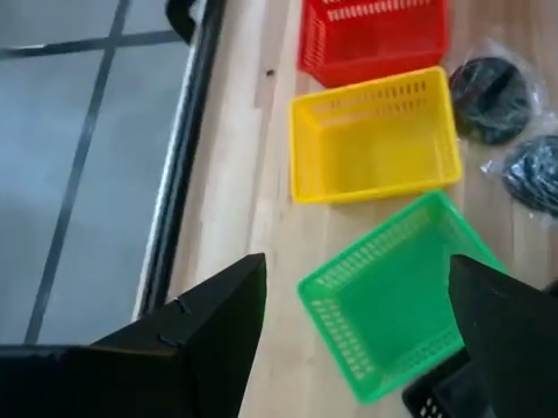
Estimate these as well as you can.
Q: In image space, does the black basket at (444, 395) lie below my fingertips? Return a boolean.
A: True.
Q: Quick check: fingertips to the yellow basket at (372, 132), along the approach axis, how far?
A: That'd be 314 mm.
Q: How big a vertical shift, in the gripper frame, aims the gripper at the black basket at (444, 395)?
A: It's 204 mm down.
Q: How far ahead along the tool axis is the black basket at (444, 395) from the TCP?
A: 155 mm from the fingertips.
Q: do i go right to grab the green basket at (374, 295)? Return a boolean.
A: True
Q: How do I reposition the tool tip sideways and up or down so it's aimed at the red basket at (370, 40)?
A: Move 42 mm to the right and 96 mm up.
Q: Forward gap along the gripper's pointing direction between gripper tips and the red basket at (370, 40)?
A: About 384 mm.
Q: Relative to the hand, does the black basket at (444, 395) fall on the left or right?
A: Confirmed: right.
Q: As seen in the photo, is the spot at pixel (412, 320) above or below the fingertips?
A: In the photo, the spot at pixel (412, 320) is below the fingertips.
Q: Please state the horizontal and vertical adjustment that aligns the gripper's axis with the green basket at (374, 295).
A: Aligning the claw with the green basket at (374, 295) in gripper coordinates takes 37 mm to the right and 143 mm down.
